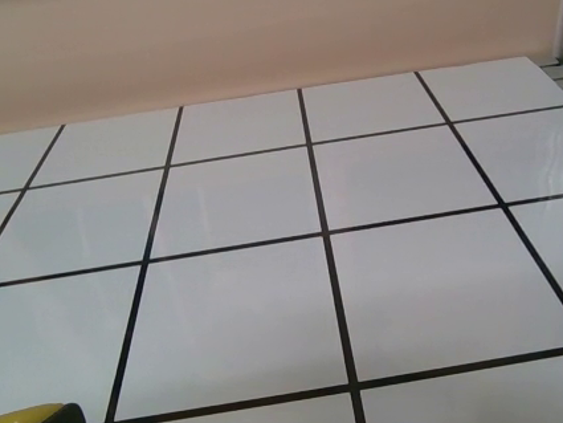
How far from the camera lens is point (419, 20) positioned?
17.75 inches

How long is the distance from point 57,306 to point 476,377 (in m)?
0.207

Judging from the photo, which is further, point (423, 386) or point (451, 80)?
point (451, 80)

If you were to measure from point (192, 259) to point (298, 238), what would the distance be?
0.194ft

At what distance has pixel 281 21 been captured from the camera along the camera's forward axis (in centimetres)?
44.9

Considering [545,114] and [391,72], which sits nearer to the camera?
[545,114]

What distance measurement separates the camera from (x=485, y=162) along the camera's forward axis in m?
0.322

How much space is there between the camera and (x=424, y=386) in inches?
7.95

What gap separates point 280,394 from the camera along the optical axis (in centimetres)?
21.1

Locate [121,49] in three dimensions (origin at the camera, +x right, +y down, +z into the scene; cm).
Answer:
(-13.3, -13.5, 45.7)

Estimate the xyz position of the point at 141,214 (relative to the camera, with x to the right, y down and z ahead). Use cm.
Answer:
(-8.6, 0.2, 33.4)

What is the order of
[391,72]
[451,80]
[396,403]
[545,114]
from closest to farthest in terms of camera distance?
1. [396,403]
2. [545,114]
3. [451,80]
4. [391,72]

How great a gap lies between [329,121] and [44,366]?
252 millimetres

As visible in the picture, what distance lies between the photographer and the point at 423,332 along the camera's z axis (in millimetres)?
224

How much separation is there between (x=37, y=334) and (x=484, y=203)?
244mm

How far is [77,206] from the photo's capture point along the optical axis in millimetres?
352

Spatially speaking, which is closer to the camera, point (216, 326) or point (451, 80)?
point (216, 326)

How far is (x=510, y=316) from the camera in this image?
22.2cm

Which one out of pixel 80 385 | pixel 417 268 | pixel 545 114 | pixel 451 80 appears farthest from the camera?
pixel 451 80

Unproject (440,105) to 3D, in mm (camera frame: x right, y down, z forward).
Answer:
(121, -80, 391)

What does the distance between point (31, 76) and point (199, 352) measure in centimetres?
33.8

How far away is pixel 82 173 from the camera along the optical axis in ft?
1.270

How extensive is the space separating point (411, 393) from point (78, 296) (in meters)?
0.178
